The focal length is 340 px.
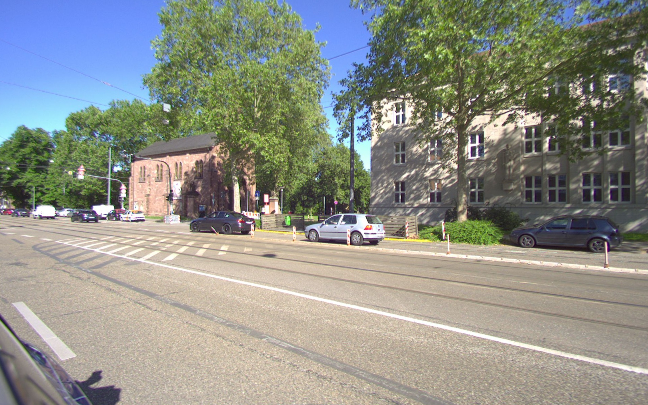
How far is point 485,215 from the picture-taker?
2284 cm

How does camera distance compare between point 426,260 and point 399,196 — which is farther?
point 399,196

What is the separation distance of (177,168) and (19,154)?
54.2 metres

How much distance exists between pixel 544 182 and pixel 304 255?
20125 mm

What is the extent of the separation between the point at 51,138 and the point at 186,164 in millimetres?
55370

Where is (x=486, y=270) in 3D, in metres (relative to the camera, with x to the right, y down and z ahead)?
(4.55, 1.83, 9.17)

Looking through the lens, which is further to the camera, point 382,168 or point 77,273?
point 382,168

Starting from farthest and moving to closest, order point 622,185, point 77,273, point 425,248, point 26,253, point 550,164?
point 550,164 → point 622,185 → point 425,248 → point 26,253 → point 77,273

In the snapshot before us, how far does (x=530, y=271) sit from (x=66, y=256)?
14.5 meters

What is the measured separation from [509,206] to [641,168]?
769cm

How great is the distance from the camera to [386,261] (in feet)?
35.9

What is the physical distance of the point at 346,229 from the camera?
15286mm

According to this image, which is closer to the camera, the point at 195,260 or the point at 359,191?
the point at 195,260

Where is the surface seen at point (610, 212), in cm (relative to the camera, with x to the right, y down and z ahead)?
(1830, 67, 2114)

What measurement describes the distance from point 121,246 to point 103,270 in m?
6.92

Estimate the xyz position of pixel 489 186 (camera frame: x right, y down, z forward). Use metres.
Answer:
(12.94, -1.09, 25.59)

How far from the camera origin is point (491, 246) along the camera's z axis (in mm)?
16324

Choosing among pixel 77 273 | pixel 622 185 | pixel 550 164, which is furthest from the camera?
pixel 550 164

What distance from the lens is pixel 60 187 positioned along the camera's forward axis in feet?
258

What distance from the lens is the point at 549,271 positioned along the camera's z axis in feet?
29.1

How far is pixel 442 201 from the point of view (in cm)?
3362

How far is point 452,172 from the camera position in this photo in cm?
2253

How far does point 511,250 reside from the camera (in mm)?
15348
